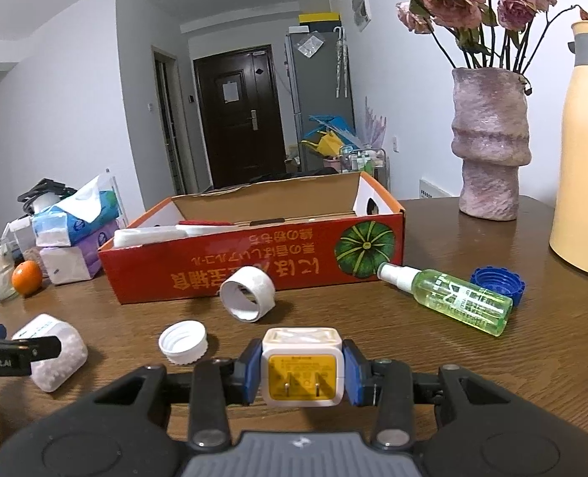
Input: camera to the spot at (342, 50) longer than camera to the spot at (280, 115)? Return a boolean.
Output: false
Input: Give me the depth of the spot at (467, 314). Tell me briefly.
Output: I'd estimate 0.213 m.
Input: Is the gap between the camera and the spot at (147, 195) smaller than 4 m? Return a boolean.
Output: true
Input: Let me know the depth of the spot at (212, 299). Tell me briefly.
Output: It's roughly 0.316 m from the lens.
